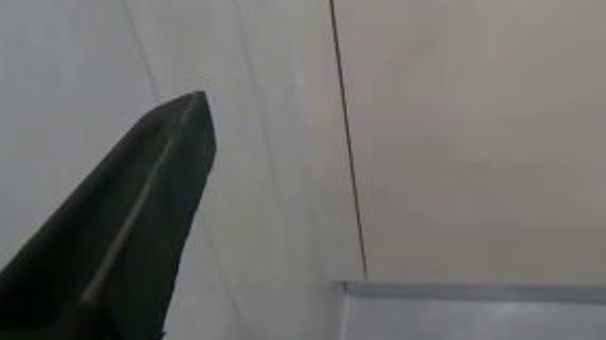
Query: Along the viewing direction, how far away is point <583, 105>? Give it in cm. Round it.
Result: 51
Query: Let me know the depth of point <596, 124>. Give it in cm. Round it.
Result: 53
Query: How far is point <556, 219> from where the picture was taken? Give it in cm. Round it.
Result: 61
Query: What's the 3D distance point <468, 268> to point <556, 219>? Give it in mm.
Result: 117
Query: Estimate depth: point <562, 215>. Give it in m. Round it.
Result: 0.60
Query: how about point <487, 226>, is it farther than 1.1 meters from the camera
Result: no
